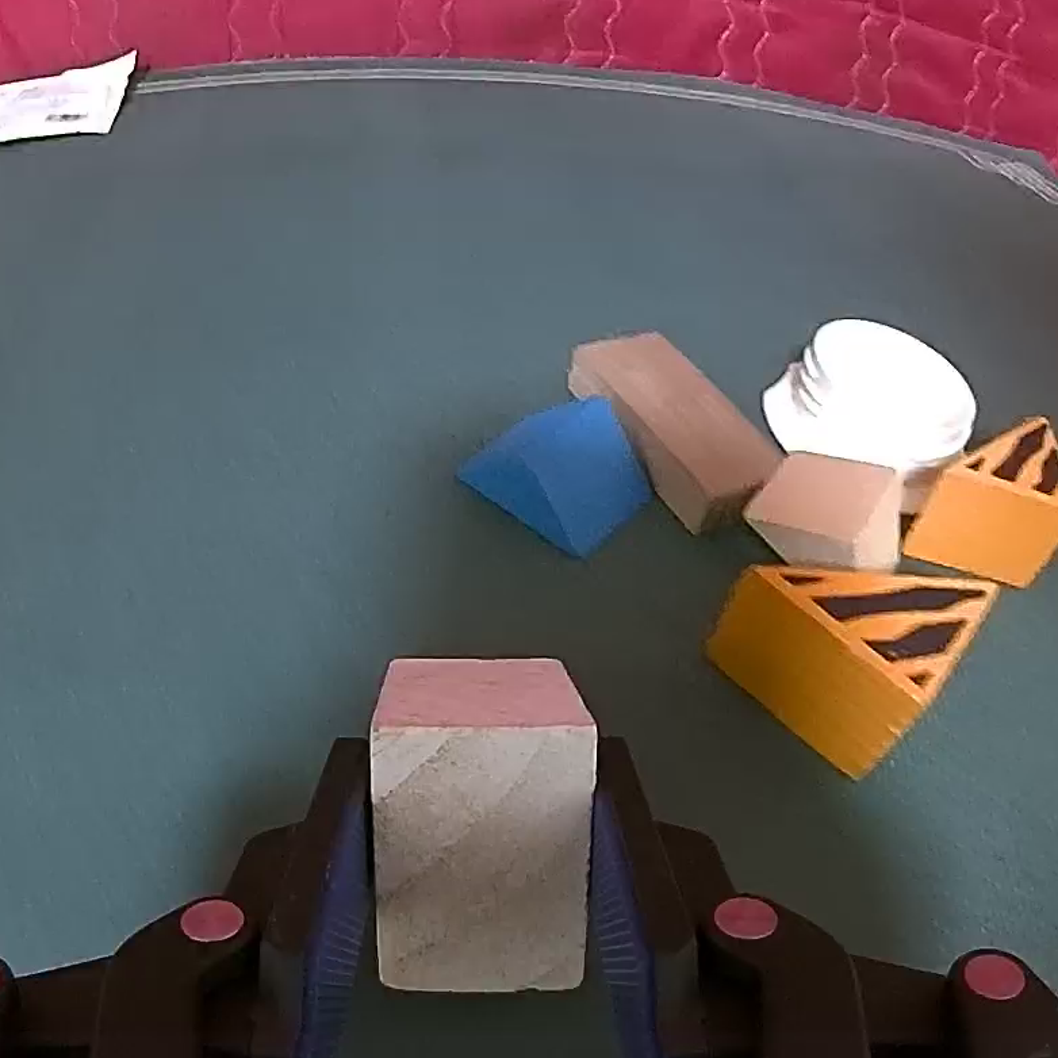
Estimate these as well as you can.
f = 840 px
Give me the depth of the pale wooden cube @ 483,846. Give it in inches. Roughly 4.2 in.
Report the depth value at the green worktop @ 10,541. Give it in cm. Close to 17.4 cm.
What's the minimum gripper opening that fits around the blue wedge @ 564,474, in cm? Close to 3.3 cm.
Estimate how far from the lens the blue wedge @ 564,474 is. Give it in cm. Approximately 18.1 cm.
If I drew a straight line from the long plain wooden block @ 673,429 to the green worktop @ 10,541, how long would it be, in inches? Best guess: 6.3 in.
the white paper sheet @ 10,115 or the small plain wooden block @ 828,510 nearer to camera Closer: the small plain wooden block
